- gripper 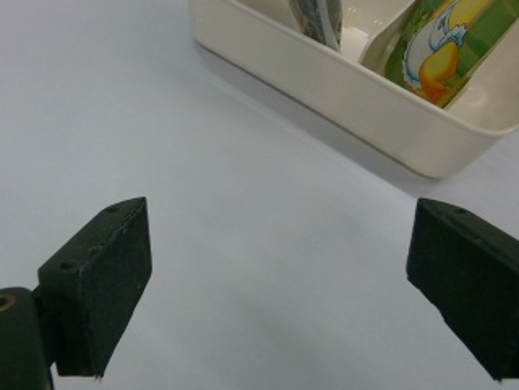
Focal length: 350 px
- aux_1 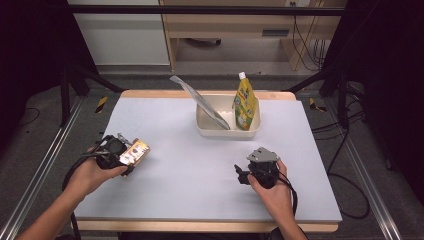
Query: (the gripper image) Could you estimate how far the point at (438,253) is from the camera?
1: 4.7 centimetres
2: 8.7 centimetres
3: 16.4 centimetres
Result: 2: 8.7 centimetres
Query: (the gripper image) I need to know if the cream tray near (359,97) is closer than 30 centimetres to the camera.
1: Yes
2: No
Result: 1: Yes
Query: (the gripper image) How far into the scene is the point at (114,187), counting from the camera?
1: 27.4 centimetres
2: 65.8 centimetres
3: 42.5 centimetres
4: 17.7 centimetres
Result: 4: 17.7 centimetres
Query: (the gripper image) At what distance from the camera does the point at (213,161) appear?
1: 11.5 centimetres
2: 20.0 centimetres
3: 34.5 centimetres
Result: 2: 20.0 centimetres
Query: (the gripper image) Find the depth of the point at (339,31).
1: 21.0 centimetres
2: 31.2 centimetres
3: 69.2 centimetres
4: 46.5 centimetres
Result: 1: 21.0 centimetres
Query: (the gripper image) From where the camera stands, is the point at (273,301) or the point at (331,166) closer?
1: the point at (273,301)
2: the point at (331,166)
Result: 1: the point at (273,301)
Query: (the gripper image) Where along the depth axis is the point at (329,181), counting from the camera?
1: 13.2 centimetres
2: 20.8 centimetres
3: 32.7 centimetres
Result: 2: 20.8 centimetres
